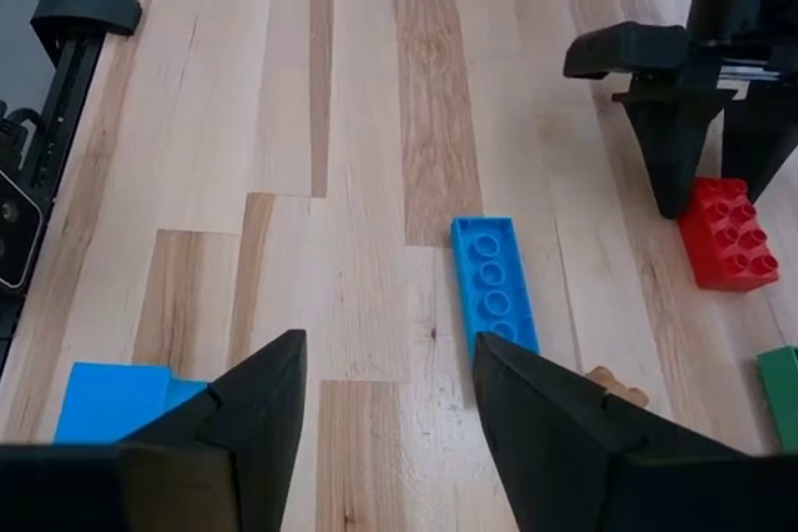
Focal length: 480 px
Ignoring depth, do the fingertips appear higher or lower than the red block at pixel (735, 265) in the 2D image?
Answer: Lower.
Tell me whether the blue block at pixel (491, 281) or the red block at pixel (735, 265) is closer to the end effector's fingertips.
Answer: The blue block.
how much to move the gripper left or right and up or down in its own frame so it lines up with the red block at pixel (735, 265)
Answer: 197 mm right, 32 mm down.
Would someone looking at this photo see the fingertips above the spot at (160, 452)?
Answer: Yes.
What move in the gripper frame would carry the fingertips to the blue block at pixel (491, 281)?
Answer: 64 mm right, 38 mm down, 134 mm forward.
